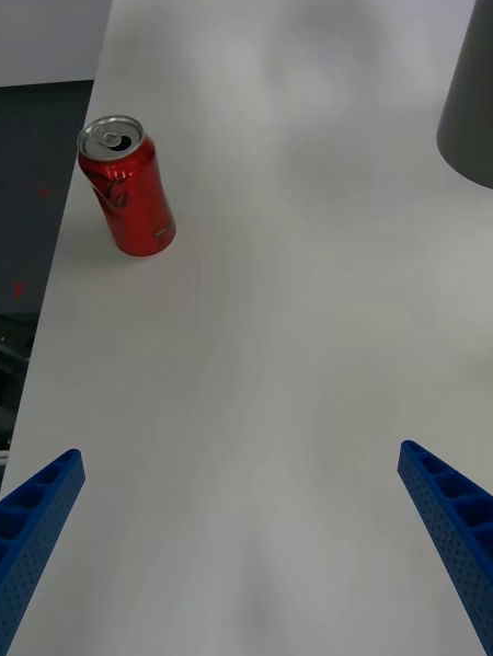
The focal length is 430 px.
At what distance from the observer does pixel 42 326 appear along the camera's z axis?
0.399m

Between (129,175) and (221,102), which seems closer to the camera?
(129,175)

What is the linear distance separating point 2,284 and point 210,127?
132.4 cm

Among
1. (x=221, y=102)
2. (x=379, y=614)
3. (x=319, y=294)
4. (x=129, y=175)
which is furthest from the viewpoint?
(x=221, y=102)

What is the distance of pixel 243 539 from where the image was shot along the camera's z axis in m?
0.306

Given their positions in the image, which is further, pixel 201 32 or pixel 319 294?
pixel 201 32

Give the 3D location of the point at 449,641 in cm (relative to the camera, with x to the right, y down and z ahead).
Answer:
(13.3, 20.5, 27.6)

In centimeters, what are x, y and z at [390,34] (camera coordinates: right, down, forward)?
(21.4, -43.6, 63.7)

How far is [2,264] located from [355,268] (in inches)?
61.60

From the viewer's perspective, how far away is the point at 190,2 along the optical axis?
0.692 meters

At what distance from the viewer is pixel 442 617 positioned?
0.283 metres

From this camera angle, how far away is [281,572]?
0.296 m

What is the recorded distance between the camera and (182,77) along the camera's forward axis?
0.590 meters

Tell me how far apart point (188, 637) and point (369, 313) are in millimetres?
293

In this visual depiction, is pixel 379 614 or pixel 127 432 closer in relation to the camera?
pixel 379 614

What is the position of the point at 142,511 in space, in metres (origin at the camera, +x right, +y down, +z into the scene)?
(-0.077, 0.136, 0.315)

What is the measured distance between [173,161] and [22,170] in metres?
1.684

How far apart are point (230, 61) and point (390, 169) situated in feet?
0.959

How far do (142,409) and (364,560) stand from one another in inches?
7.95

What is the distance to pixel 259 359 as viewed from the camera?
1.240ft

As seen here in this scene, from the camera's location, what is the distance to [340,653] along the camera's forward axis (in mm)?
273

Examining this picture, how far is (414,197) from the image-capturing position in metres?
0.475

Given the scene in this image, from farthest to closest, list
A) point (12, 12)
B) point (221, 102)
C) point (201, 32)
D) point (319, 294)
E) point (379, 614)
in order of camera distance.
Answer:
point (12, 12) > point (201, 32) > point (221, 102) > point (319, 294) > point (379, 614)
